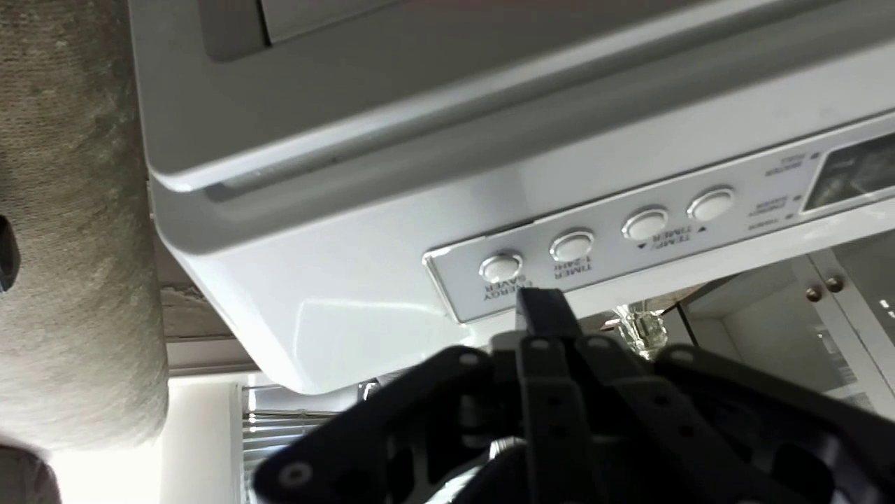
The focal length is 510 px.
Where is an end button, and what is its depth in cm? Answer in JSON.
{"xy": [500, 268], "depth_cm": 17.9}
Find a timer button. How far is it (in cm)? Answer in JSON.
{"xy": [572, 246], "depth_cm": 17.5}
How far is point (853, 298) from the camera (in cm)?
119.6
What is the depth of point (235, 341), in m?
1.130
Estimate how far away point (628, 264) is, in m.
0.192
